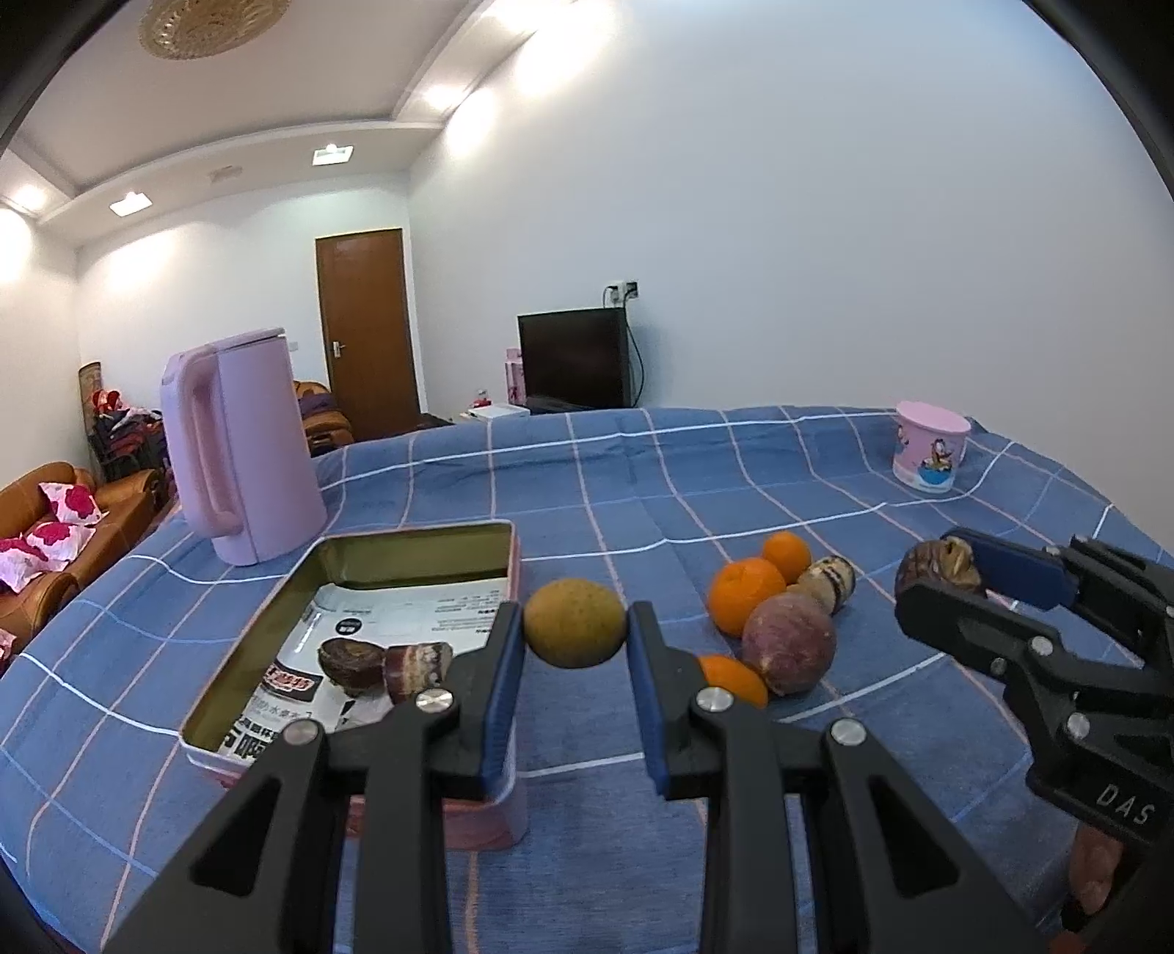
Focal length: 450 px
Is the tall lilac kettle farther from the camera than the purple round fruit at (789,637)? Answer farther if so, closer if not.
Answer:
farther
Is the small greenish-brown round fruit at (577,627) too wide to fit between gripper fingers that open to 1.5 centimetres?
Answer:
Yes
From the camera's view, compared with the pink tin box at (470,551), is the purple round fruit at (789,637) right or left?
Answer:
right
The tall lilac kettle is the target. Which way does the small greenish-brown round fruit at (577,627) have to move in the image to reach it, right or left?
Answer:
left
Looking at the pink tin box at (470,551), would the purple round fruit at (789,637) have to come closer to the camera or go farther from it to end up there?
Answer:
farther
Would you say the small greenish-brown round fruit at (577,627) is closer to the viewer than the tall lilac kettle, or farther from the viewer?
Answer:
closer
